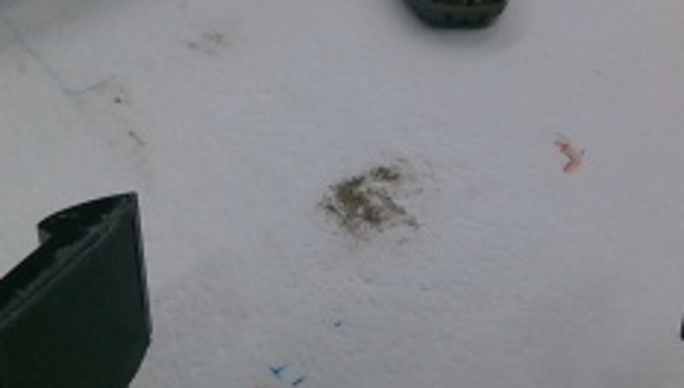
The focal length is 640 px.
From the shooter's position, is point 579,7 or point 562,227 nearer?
point 562,227

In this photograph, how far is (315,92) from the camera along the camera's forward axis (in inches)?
7.23

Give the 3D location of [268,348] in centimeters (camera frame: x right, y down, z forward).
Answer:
(-1.6, 3.4, 13.9)

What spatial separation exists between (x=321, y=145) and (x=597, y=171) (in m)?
0.07

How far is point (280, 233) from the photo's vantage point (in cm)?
15.6

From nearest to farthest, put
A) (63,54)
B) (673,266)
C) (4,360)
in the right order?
(4,360) → (673,266) → (63,54)

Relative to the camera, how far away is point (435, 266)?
152 mm

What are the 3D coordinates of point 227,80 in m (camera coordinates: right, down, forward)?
(-0.033, -0.033, 0.186)

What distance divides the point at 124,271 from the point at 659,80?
0.547 ft

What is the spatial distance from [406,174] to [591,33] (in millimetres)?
85

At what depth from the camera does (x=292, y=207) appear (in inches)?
6.33

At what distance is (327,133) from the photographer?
17.5 cm

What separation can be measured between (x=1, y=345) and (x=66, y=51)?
150 mm

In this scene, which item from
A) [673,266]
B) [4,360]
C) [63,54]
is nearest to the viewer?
[4,360]

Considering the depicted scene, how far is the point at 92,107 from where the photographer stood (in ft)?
0.59

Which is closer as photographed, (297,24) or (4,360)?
(4,360)

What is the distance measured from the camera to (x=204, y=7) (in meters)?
0.20

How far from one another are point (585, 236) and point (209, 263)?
92 mm

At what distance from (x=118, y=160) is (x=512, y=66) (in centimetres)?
11.6

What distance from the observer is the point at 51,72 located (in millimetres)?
186

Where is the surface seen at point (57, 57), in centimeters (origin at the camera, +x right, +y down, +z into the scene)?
(-8.4, -4.0, 19.0)

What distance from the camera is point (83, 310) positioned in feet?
0.26

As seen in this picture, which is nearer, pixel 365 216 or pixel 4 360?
pixel 4 360
